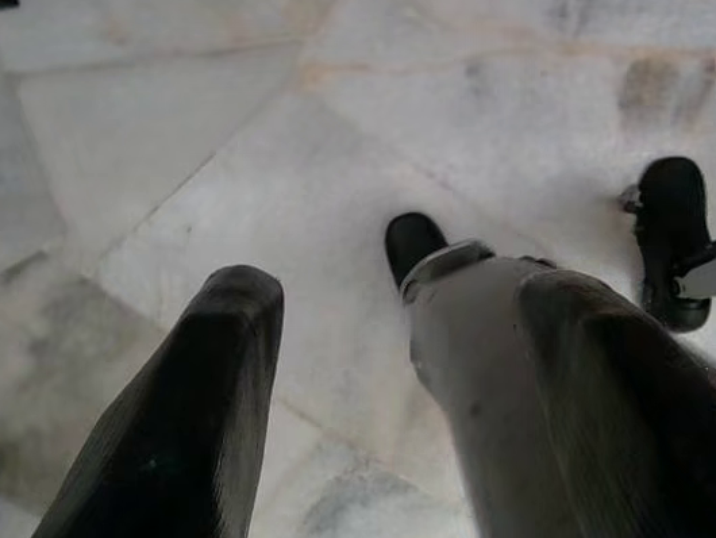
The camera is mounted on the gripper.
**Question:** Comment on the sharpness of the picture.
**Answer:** Somewhat soft and blurry.

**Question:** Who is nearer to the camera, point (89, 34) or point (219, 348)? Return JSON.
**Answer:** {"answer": "point (219, 348)"}

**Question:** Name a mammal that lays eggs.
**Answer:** The platypus is a mammal that lays eggs.

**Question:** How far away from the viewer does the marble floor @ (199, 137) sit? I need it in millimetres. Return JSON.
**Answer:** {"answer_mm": 614}

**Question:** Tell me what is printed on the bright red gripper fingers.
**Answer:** The gripper fingers aren't bright red but dark, nearly black, and no print is visible on them.

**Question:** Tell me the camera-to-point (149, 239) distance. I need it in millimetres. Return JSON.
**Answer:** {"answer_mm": 631}

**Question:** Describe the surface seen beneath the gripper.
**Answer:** It is a pale, stone-like floor of irregular pieces with grey and brownish patches.

